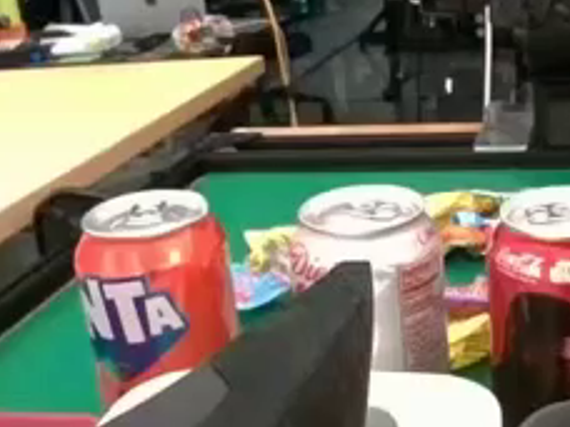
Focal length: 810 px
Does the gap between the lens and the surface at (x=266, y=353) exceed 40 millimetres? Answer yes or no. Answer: Yes.
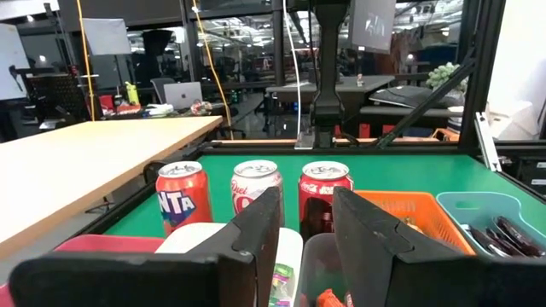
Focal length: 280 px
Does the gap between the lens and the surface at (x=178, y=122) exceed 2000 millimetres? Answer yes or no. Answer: No.
